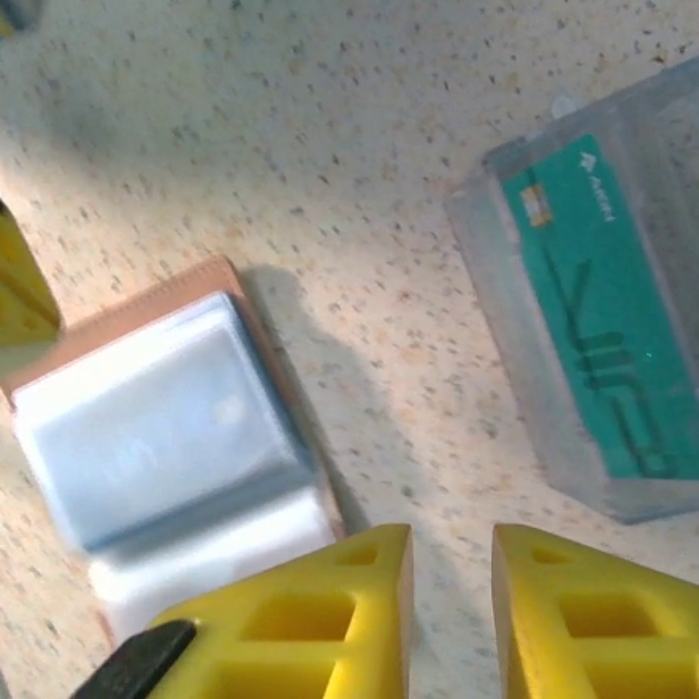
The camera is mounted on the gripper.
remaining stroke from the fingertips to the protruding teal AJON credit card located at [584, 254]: 90 millimeters
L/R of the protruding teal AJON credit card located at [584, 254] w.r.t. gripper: Right
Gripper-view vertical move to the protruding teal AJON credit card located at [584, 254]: Up
